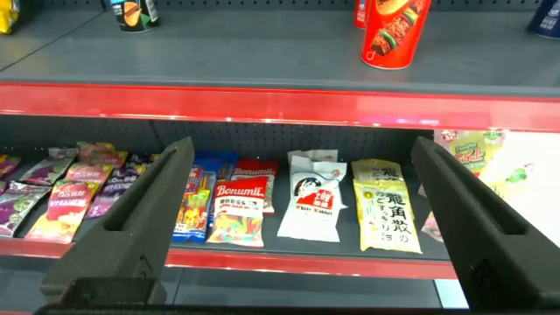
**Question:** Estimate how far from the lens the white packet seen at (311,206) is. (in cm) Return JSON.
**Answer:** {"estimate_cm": 66}

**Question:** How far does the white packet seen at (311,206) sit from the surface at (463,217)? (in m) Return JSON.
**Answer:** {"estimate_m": 0.58}

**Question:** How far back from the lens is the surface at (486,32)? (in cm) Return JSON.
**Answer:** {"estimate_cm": 45}

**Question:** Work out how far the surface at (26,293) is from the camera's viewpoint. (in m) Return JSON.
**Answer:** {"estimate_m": 0.96}

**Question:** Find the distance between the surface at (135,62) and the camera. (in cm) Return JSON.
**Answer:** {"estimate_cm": 38}

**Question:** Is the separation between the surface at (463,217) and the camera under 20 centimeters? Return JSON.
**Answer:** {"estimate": true}

